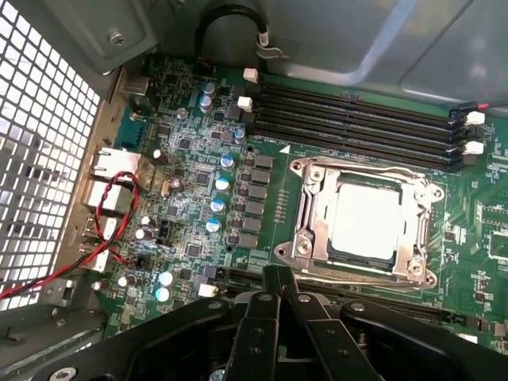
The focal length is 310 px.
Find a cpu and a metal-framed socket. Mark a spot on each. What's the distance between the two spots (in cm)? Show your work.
Cpu: pixel (365, 222), depth: about 19.2 cm
Metal-framed socket: pixel (305, 225), depth: about 19.3 cm
Difference in the image plane: about 3.7 cm
Depth difference = 19.3 - 19.2 = 0.1 cm
Total distance = sqrt(difference in the image plane^2 + depth difference^2) = sqrt(3.7^2 + 0.1^2) = 3.7 cm
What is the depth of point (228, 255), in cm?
19.3
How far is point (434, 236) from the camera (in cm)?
19.8
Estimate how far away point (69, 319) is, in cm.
16.5
